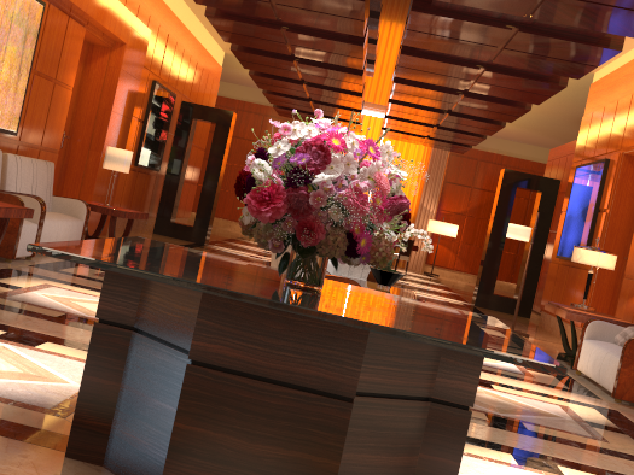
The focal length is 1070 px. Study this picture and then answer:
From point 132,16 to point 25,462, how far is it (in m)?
11.7

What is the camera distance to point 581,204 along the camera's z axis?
15840 mm

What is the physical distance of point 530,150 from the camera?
101 feet

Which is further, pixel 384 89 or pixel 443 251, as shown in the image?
pixel 443 251

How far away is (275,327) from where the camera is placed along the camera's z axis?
128 inches

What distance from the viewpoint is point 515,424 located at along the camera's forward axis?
678 centimetres

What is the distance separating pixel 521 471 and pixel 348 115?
18.8 metres

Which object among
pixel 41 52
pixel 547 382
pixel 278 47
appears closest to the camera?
pixel 547 382

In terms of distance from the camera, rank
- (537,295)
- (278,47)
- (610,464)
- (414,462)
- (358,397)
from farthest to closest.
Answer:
(537,295), (278,47), (610,464), (414,462), (358,397)

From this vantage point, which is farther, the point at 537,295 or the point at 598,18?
the point at 537,295

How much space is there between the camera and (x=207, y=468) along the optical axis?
3265mm

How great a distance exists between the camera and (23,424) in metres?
3.98

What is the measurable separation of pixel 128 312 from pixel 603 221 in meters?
11.7

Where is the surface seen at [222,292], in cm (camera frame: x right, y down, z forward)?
(-27, 16, 311)

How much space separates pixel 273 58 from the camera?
55.8ft

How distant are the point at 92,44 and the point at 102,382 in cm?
1154

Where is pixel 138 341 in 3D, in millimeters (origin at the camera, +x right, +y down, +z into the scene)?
(-612, 357, 3637)

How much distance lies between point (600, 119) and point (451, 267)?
590 inches

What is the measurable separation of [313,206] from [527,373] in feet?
22.2

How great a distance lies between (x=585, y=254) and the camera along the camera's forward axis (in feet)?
38.2

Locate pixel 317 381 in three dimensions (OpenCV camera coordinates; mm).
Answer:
(-2, 434, 3248)

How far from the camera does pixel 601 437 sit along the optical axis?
23.4ft

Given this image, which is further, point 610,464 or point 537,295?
point 537,295
